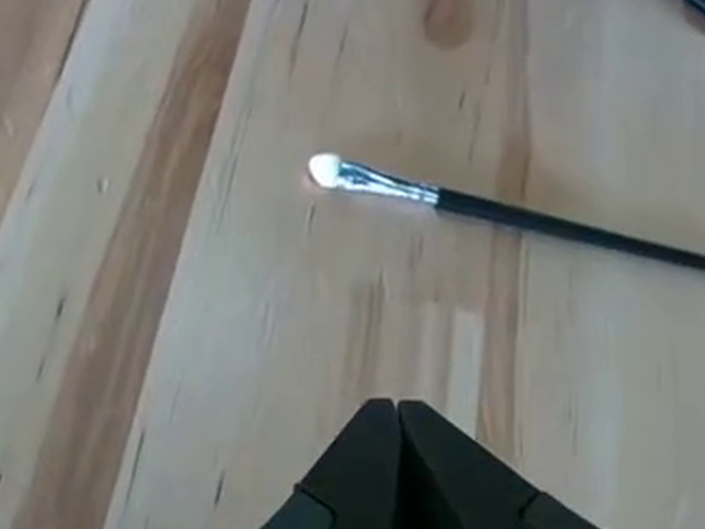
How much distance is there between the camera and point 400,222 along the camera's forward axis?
8.12 inches

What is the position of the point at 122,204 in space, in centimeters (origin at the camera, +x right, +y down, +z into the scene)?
(-6.0, -1.5, 18.4)

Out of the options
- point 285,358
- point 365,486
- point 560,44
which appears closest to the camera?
point 365,486

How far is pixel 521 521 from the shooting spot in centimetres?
6.7

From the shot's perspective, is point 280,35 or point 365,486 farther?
point 280,35

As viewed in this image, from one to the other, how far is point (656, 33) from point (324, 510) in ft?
0.86

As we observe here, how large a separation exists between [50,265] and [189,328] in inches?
1.46

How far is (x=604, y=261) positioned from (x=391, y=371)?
8.3 cm

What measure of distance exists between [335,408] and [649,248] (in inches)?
4.65

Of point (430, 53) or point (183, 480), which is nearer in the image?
point (183, 480)

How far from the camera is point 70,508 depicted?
0.15 m

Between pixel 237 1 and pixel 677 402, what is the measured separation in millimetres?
181

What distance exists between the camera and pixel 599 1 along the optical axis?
10.73 inches

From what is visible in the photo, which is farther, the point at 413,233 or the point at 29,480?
the point at 413,233

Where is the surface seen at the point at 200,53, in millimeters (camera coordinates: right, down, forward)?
(-45, -62, 211)

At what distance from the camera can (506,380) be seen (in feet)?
0.64

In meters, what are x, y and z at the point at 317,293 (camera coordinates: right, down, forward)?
(-0.009, 0.008, 0.189)

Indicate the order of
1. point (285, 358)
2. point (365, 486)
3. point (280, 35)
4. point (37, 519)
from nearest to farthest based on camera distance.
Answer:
point (365, 486) → point (37, 519) → point (285, 358) → point (280, 35)

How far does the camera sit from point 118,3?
0.21 m

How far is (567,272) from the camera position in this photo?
0.709ft

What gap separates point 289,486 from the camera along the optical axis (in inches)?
6.53

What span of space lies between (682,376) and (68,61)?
0.660 feet

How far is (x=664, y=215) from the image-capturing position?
238 millimetres
